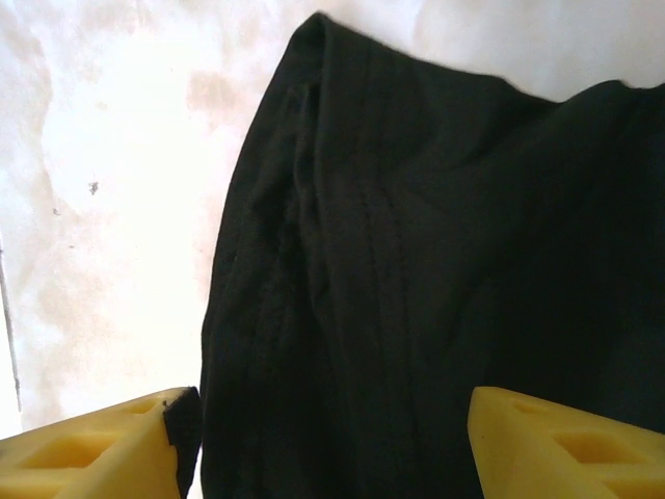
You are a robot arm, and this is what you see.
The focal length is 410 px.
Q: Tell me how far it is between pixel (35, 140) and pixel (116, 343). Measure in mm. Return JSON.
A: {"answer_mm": 61}
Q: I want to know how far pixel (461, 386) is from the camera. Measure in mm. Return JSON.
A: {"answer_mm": 107}
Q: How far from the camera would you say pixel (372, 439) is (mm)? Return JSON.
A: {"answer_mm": 108}
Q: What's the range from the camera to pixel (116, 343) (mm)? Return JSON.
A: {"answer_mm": 118}
